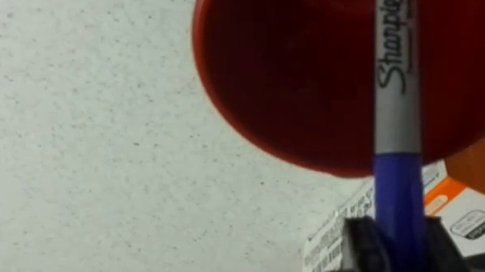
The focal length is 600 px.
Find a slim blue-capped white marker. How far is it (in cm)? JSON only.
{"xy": [396, 162], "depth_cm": 15.7}
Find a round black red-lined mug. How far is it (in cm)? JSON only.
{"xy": [284, 2], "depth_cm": 21.4}
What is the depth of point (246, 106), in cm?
17.5
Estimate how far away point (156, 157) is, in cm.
31.1
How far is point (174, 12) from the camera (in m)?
0.245
